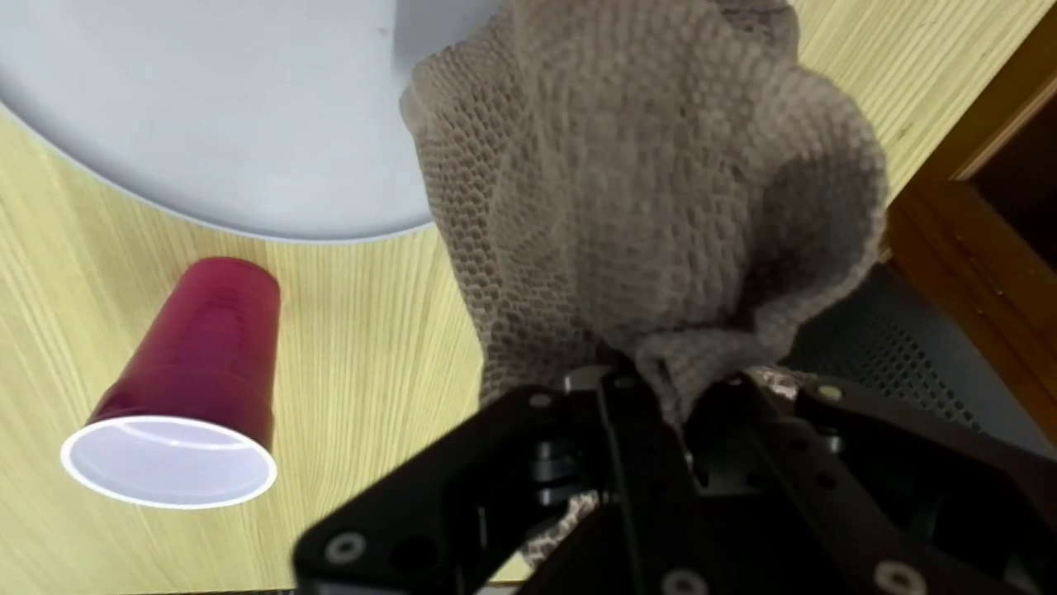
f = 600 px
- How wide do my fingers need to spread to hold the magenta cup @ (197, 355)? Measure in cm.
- 8.6 cm
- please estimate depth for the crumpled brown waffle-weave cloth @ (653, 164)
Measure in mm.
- The crumpled brown waffle-weave cloth @ (653, 164) sits about 131 mm away.
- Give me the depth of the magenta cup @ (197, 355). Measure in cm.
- Looks like 29.9 cm.
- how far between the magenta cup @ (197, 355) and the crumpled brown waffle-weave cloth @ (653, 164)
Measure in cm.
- That's roughly 26.2 cm.
